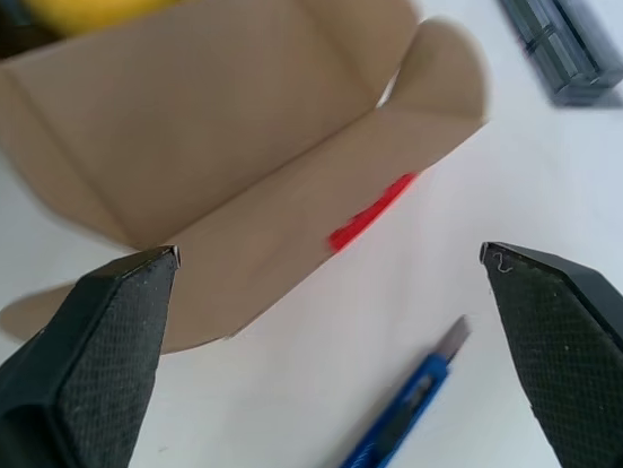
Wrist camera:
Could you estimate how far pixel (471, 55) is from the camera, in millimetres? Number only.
211
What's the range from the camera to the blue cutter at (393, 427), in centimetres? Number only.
19.7
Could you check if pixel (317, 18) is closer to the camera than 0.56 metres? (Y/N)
Y
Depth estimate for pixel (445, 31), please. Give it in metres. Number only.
0.216
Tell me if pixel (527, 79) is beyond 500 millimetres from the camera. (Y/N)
N
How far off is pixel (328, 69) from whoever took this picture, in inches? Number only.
9.9
